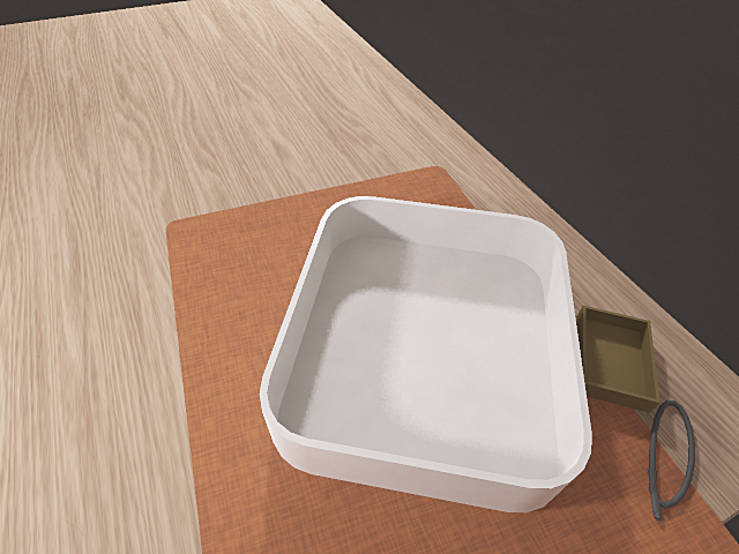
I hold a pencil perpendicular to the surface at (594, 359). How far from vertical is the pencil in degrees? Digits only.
0
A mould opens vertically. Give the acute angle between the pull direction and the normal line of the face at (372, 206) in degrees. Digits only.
88
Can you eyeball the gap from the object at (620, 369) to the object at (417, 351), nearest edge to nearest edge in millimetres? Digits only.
16
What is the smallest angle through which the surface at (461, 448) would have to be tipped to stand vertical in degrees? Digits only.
90
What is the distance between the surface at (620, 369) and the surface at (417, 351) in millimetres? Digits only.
195
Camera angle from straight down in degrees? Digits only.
41
